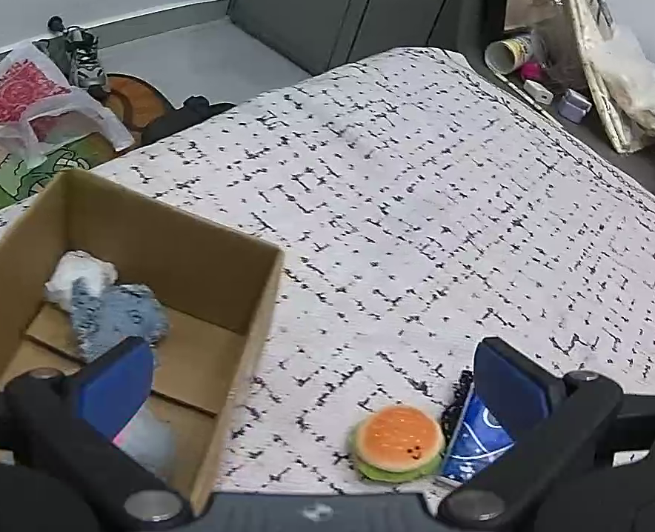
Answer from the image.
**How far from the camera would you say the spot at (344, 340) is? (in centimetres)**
Roughly 40.8 centimeters.

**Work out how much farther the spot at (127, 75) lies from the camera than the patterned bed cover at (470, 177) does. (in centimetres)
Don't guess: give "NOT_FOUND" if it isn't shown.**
71.8 centimeters farther.

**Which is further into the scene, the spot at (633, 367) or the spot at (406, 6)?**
That's the spot at (406, 6).

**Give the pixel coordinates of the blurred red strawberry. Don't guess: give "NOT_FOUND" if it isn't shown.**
NOT_FOUND

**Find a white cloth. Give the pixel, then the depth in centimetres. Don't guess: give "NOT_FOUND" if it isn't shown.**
(83, 273), 33.8 centimeters

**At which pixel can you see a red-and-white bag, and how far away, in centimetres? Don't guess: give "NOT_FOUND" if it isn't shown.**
(24, 96), 98.8 centimeters

